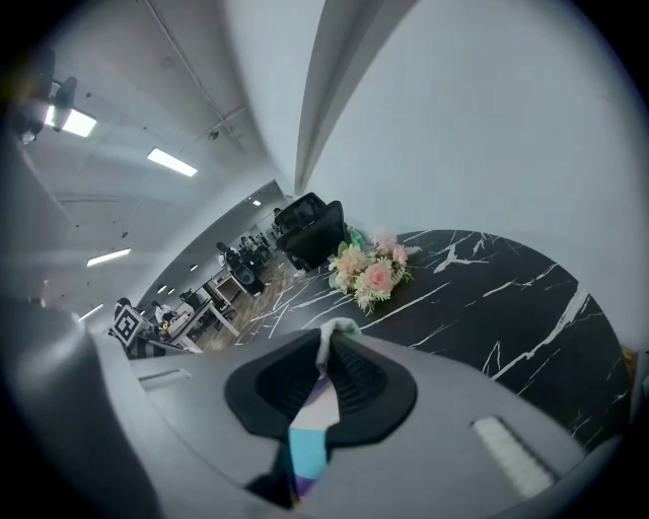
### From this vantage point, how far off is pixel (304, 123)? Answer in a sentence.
Its depth is about 0.87 m.

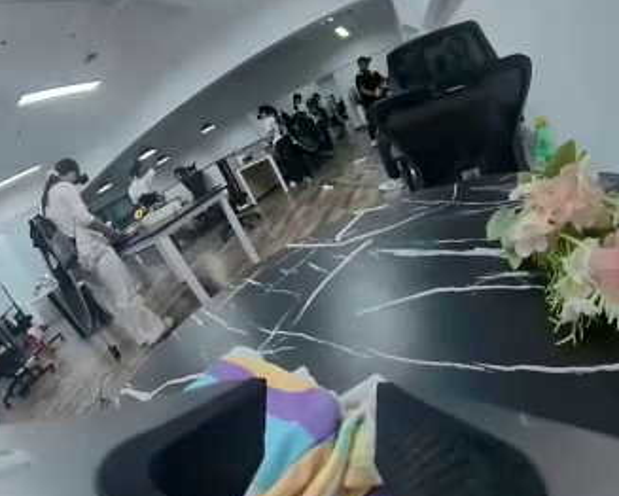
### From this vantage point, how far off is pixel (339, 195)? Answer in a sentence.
Its depth is about 3.30 m.

